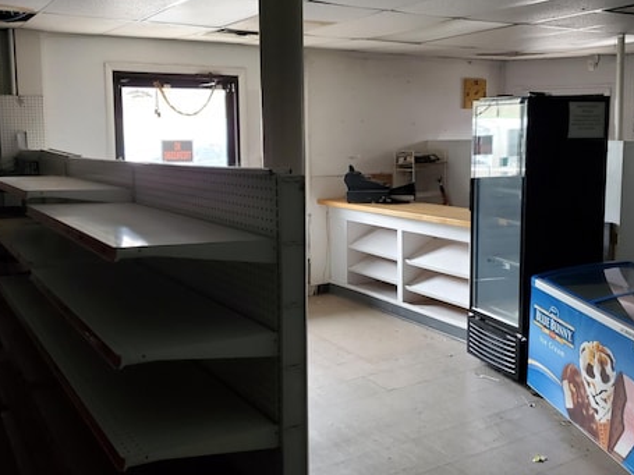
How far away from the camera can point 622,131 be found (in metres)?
6.10

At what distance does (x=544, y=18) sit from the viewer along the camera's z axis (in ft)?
15.4

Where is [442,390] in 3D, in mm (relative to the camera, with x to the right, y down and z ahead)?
(751, 917, 4041)

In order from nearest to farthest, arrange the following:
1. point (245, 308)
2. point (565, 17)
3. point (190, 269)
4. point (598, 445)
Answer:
1. point (245, 308)
2. point (190, 269)
3. point (598, 445)
4. point (565, 17)

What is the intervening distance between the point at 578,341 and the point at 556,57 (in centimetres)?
462

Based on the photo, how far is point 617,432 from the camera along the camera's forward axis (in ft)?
9.63

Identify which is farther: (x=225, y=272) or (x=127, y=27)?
(x=127, y=27)

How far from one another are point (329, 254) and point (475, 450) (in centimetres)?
343

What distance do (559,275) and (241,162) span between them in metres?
3.13

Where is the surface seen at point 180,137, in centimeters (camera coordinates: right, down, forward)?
(-116, -85, 579)

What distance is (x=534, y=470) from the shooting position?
3.06m

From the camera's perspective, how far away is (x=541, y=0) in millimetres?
4058

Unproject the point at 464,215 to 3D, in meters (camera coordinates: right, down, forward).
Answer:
(1.13, -0.17, 5.13)

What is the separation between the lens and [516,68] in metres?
7.37

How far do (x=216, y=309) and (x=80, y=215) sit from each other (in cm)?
65

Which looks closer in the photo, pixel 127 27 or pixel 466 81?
pixel 127 27

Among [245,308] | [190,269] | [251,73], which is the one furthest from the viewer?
[251,73]

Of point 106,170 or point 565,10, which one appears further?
point 565,10

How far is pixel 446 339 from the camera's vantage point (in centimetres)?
505

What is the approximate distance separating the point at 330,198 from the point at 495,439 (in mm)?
3508

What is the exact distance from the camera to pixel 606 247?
450 cm

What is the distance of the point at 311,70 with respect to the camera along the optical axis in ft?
20.5

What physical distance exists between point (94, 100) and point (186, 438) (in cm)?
408
